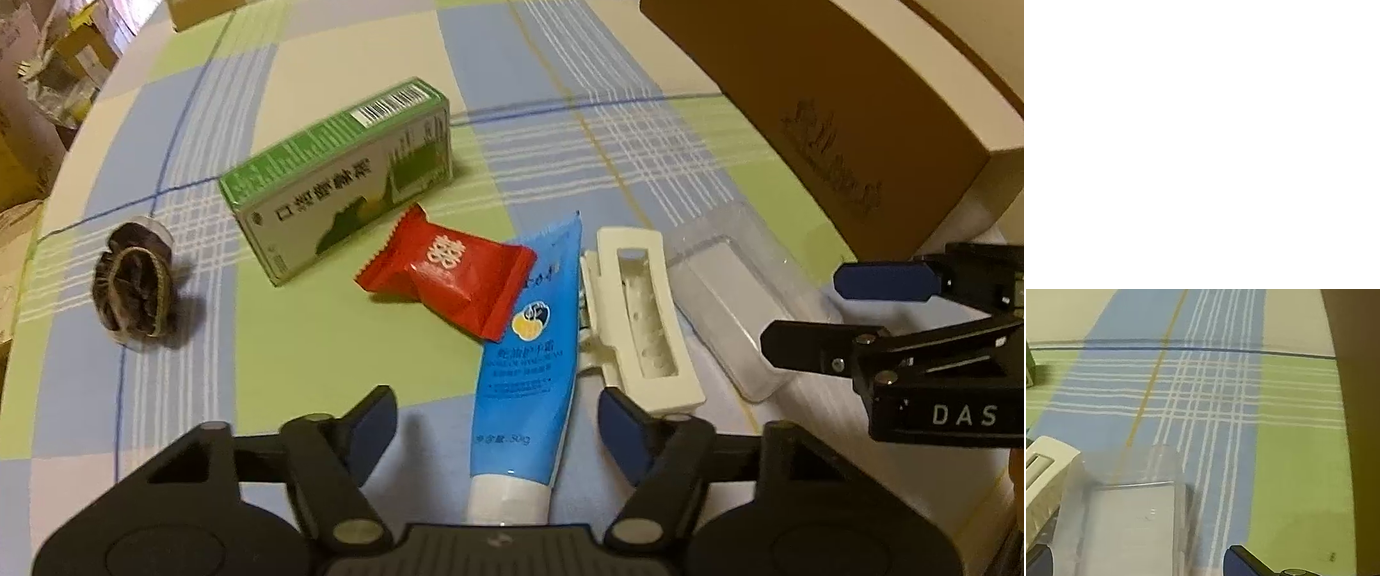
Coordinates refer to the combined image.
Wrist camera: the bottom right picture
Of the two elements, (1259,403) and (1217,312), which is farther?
(1217,312)

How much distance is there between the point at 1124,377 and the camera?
11.34 inches

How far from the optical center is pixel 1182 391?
27.4 cm

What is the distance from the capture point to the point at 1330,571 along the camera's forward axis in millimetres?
180

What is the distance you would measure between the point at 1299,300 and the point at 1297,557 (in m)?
0.249

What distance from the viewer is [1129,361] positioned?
0.302 metres

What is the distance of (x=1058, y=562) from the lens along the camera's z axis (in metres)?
0.185

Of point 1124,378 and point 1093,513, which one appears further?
point 1124,378

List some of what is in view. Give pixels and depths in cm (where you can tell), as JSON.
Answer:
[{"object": "clear plastic case", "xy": [1128, 536]}, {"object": "checked tablecloth", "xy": [1193, 307], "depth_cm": 35.0}]

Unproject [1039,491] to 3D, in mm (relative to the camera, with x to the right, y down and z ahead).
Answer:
(-78, 29, 186)

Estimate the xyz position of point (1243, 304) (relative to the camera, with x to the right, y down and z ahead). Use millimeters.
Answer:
(38, -113, 350)

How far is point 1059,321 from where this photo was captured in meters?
0.353

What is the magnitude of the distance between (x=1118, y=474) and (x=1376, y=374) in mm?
146

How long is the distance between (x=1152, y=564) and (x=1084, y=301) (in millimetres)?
286

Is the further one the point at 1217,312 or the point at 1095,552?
the point at 1217,312

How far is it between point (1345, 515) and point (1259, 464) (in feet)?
0.185

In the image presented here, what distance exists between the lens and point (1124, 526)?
20.2 centimetres

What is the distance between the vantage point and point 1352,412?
0.228 metres
